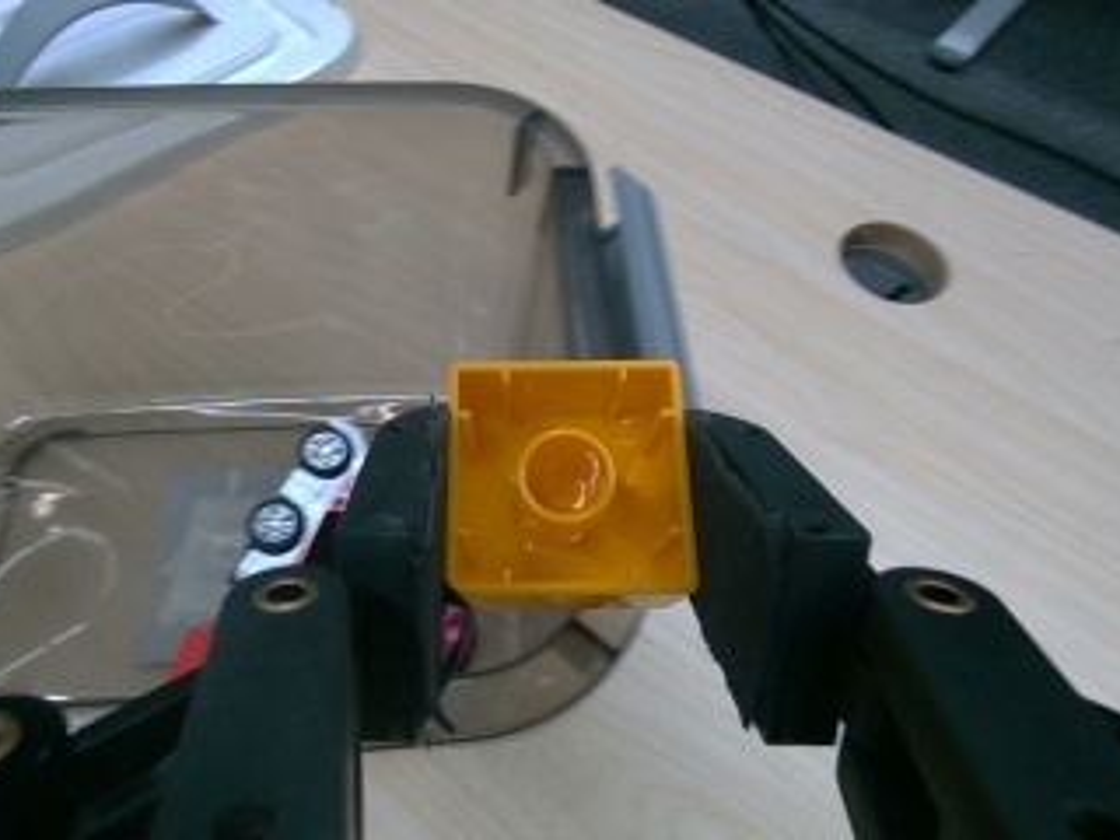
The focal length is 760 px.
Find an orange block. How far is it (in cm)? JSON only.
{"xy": [568, 530], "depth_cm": 9.7}
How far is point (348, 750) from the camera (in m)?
0.053
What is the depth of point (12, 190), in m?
0.218
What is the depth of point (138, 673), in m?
0.248
